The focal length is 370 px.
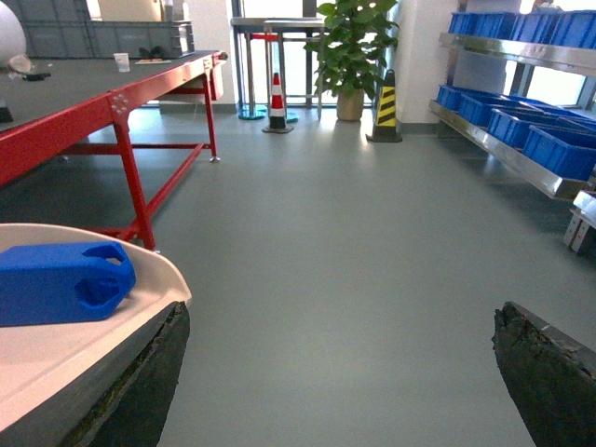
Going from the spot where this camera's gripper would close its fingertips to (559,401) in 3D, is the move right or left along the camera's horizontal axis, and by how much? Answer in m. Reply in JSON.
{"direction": "right", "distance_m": 0.043}

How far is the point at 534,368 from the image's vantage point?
8.1cm

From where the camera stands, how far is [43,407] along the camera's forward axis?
0.063 meters

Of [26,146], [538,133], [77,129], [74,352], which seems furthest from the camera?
[538,133]

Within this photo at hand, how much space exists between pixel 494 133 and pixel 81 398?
2.917 m

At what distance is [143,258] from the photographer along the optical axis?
289mm

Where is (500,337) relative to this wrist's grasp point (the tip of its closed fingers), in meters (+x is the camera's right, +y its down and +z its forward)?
(0.041, 0.004, -0.007)

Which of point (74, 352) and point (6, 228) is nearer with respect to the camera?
point (74, 352)

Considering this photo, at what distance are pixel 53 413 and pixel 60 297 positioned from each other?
0.743 ft

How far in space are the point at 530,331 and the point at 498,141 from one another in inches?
107.85

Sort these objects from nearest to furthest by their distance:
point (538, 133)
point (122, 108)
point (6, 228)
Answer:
point (6, 228) < point (122, 108) < point (538, 133)

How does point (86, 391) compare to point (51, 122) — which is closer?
point (86, 391)

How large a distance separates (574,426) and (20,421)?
0.100 m

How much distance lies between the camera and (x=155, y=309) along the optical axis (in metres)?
0.271

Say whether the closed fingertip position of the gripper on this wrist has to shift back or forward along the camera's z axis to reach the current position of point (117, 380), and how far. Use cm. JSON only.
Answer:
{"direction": "back", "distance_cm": 3.1}

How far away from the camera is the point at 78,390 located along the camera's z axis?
68 millimetres

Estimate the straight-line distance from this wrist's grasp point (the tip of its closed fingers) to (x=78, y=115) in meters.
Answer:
1.418

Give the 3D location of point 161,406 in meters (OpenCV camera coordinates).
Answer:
(-0.033, 0.040, 0.086)

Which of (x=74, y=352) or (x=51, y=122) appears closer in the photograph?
(x=74, y=352)

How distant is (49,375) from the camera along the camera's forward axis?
0.216m

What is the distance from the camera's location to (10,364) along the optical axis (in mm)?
229

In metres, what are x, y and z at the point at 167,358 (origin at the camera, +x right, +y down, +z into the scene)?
(-0.032, 0.029, 0.086)

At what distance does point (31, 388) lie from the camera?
207mm

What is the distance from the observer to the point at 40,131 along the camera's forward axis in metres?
1.054

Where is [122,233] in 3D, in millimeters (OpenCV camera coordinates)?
(-861, 8, 1755)

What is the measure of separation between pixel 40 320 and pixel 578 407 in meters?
0.301
